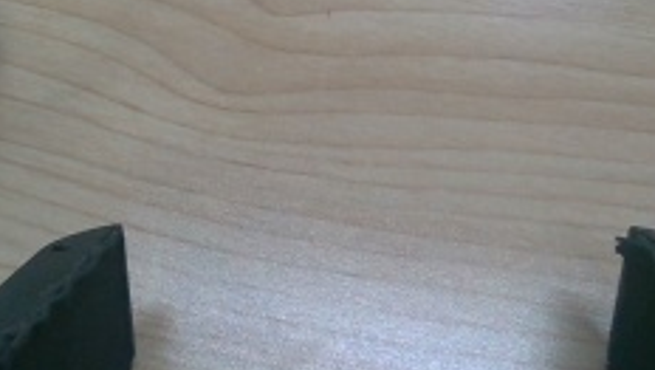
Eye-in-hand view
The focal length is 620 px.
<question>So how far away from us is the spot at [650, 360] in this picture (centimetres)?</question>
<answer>8.0</answer>
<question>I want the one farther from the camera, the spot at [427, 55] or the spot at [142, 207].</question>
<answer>spot at [427, 55]</answer>
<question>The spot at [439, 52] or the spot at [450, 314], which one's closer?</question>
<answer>spot at [450, 314]</answer>
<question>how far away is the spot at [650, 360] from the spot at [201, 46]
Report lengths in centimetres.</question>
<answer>10.6</answer>
